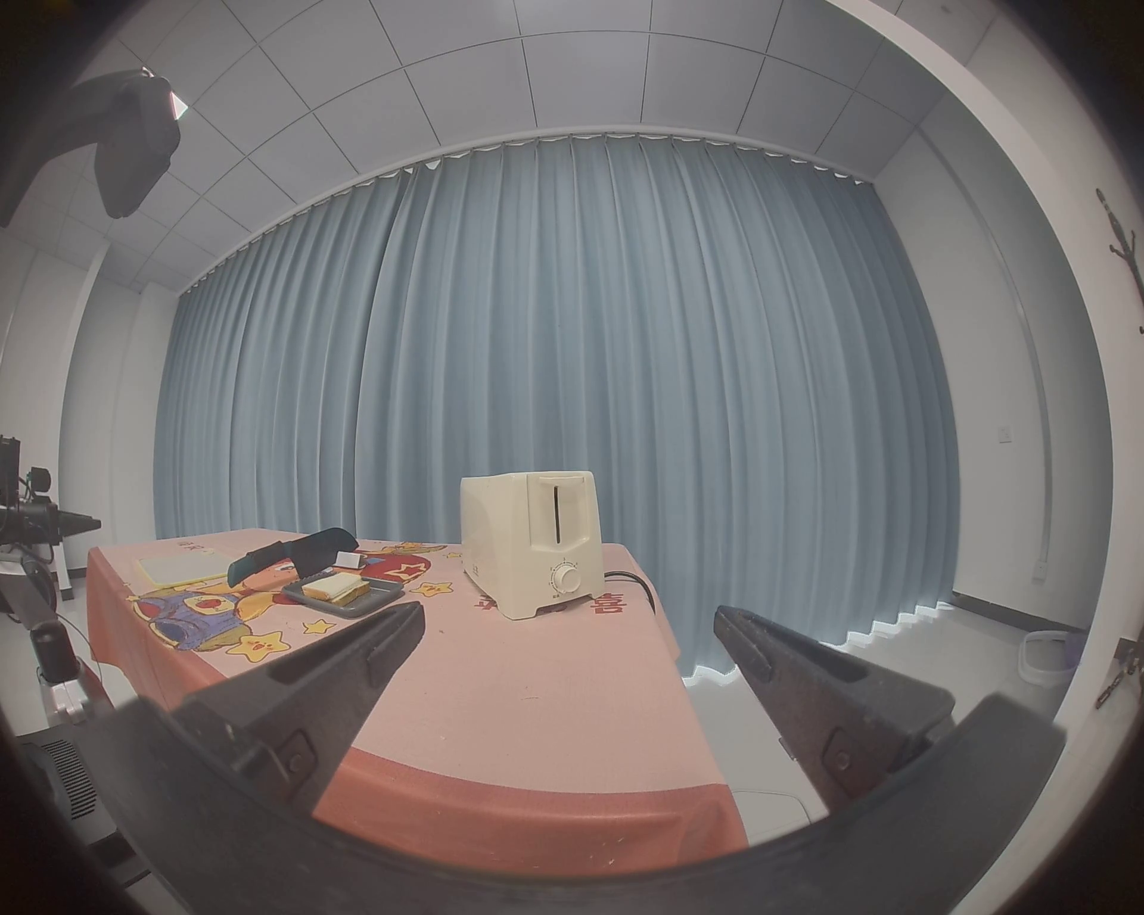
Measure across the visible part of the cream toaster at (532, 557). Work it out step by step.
Actual span ≈ 15.5 cm
Opposite edges: (526, 472), (536, 612)
Span in pixels = sqrt((536 - 526)^2 + (612 - 472)^2) = 140 px
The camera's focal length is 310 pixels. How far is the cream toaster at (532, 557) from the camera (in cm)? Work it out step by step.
Distance = focal length * actual span / span in pixels = 310 * 15.5 / 140 = 34.3 cm
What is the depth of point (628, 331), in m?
1.205
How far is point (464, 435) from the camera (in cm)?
123.7
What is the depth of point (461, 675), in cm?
20.9
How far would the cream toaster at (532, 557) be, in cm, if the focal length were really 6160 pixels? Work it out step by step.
Distance = focal length * actual span / span in pixels = 6160 * 15.5 / 140 = 682.0 cm
